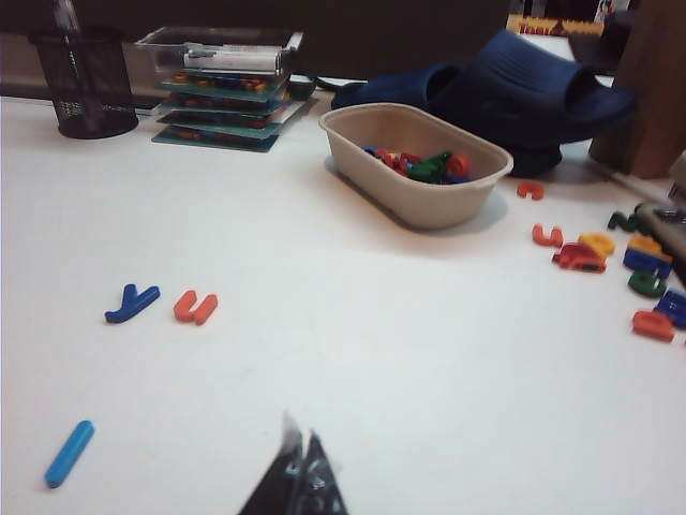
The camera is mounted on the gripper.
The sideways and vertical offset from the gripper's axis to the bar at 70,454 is 12.0cm to the left and 11.2cm down.
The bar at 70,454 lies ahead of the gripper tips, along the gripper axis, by 7.8cm.
